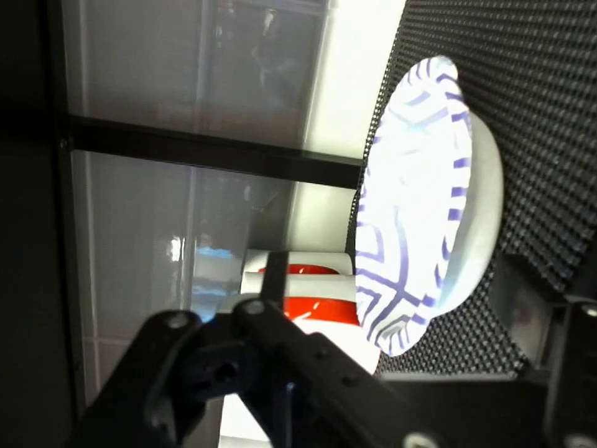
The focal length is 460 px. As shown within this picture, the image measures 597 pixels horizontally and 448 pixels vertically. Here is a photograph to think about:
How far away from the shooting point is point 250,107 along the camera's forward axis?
16.80 inches

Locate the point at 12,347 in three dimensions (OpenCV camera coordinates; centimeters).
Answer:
(-22.4, 9.7, 36.1)

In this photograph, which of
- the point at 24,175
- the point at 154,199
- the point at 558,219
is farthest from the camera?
the point at 154,199

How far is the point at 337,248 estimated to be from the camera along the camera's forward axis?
48.9cm

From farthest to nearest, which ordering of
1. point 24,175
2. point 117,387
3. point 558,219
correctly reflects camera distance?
point 24,175 → point 558,219 → point 117,387

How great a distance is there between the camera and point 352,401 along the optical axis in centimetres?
7.9

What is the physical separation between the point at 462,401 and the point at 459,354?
0.14 m

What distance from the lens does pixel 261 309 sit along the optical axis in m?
0.12

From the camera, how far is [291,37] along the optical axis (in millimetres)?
401

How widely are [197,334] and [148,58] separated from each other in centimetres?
35.5

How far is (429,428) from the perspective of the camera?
2.82 inches

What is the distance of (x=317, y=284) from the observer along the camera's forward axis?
34.7 cm

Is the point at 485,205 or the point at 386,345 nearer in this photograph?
the point at 485,205

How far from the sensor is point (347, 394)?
0.08 meters

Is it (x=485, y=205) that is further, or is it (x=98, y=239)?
(x=98, y=239)

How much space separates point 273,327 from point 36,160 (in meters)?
0.33

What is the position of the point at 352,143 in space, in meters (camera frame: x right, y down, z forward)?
(0.052, -0.078, 0.442)

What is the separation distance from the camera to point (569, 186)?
0.16m

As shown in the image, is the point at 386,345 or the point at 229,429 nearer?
the point at 386,345

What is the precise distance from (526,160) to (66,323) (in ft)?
1.47

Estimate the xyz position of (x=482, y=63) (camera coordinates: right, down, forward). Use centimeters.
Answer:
(9.6, -8.4, 23.6)

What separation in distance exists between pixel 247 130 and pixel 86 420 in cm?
37.5

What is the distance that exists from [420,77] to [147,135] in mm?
277
